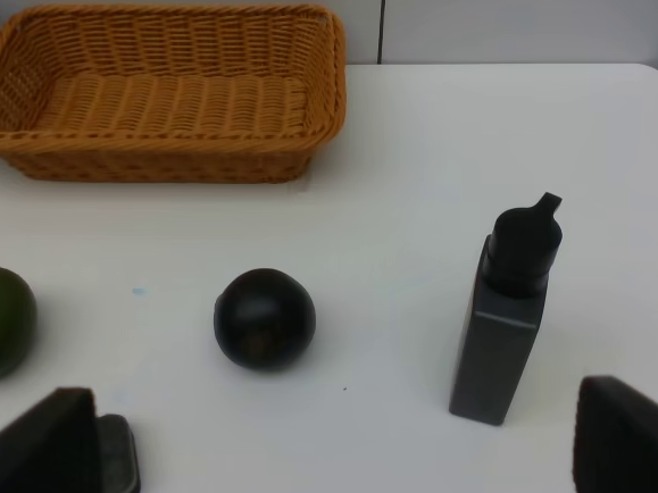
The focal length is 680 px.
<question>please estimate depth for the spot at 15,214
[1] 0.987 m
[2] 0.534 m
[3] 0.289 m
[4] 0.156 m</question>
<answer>[2] 0.534 m</answer>
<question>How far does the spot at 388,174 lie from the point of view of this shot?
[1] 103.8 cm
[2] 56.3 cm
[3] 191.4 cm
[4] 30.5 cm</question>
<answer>[2] 56.3 cm</answer>
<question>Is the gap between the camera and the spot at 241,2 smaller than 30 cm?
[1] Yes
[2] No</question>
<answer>[2] No</answer>
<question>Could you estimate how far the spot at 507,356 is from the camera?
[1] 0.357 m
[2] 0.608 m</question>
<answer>[1] 0.357 m</answer>
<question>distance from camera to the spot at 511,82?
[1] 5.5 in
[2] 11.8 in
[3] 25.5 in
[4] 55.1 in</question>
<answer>[3] 25.5 in</answer>
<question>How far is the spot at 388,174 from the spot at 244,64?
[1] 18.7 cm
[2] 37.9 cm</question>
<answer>[1] 18.7 cm</answer>
